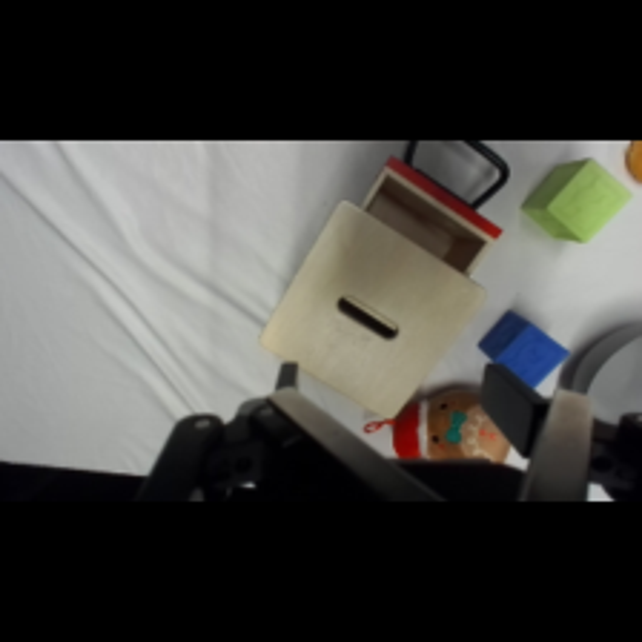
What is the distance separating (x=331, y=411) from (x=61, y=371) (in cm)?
38.0

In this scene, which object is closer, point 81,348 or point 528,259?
point 528,259

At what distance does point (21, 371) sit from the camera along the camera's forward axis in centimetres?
49.1

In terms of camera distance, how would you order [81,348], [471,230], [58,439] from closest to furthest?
[471,230]
[81,348]
[58,439]

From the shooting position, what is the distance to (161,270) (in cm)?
43.0

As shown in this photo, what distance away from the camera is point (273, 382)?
1.512 ft

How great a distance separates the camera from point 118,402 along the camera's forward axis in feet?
1.612

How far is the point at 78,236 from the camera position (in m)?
0.426

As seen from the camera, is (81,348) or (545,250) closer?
(545,250)

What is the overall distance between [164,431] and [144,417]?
3.5cm

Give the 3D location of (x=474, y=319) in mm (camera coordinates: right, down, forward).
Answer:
(183, -7, 418)

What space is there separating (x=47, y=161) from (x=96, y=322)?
7.72 inches

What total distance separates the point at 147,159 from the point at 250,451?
41.0cm

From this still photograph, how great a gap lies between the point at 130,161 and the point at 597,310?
567 mm

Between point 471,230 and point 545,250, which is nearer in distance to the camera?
point 471,230

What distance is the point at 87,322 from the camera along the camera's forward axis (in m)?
0.459

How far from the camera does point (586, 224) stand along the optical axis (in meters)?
0.331

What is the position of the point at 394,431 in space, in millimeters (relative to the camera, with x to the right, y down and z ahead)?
(91, 135, 440)

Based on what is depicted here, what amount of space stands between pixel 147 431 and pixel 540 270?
556mm

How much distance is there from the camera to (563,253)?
1.277ft

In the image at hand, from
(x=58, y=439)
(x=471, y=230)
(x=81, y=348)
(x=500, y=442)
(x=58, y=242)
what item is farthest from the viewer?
(x=58, y=439)

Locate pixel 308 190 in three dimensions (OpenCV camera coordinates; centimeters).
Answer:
(-1.6, -15.3, 39.1)

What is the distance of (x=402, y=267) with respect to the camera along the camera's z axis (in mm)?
298
